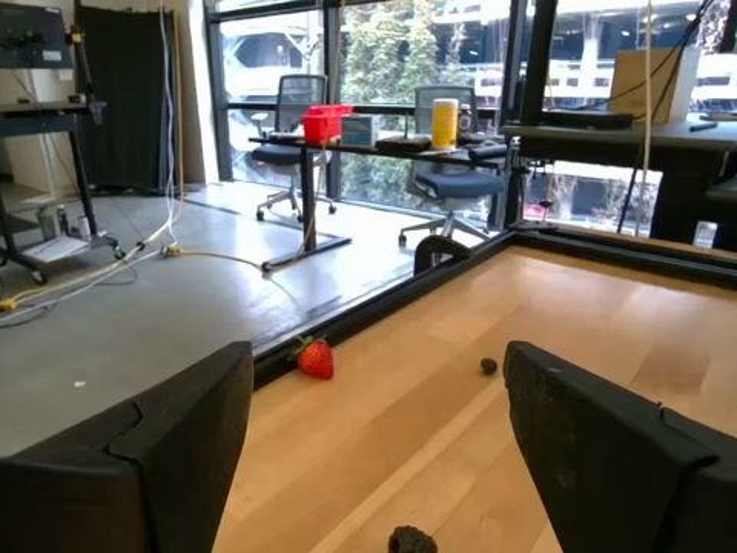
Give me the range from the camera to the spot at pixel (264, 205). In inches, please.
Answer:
142.7 inches.
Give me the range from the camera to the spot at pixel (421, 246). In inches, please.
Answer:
27.4 inches.
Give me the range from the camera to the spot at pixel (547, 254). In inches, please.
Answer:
30.1 inches.
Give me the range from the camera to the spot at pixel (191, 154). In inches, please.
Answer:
172.0 inches.
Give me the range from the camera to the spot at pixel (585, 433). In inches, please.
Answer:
3.1 inches.
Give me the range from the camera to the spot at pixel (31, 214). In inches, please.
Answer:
129.7 inches.
